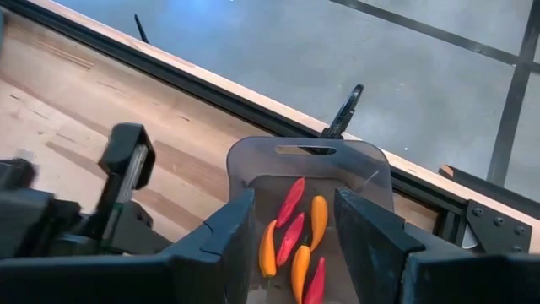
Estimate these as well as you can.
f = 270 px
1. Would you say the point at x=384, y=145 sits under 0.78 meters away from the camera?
no
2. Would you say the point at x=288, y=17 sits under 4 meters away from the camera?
yes
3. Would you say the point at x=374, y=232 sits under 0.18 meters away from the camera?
yes
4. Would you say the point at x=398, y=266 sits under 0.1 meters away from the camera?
yes
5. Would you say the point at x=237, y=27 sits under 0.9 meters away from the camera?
no
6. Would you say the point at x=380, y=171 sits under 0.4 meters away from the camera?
yes
